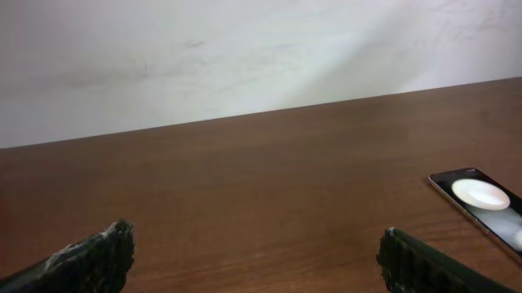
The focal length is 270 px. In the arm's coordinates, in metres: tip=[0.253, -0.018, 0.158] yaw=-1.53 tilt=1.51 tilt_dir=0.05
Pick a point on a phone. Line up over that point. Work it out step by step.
Phone: pixel (490, 204)
Spot straight below the gripper: below the image
Error right in the image: about 0.257 m
Error up in the image: about 0.175 m
Image right, in the arm's axes = (cos(yaw), sin(yaw)) = (cos(-1.53), sin(-1.53)) = (0.041, -0.999)
Image up, in the arm's axes = (-sin(yaw), cos(yaw)) = (0.999, 0.041)
Move = error right * image right + error up * image up = 0.257 * (0.041, -0.999) + 0.175 * (0.999, 0.041) = (0.185, -0.250) m
New position = tip + move = (0.253, -0.018) + (0.185, -0.250) = (0.438, -0.268) m
Distance to move = sqrt(0.185^2 + (-0.250)^2) = 0.311 m
Lined up already (within 0.02 m)? 0.311 >= 0.02, so no
